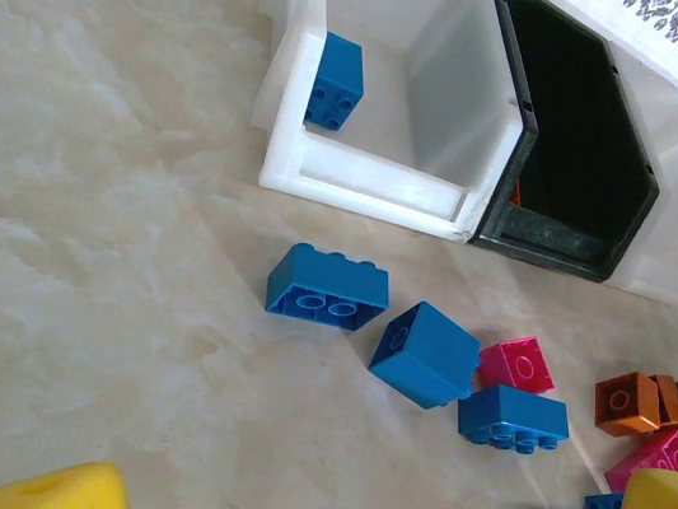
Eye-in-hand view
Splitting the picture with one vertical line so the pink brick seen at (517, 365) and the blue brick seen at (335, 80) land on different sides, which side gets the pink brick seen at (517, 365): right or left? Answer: Right
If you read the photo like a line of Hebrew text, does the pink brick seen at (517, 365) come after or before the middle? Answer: Before
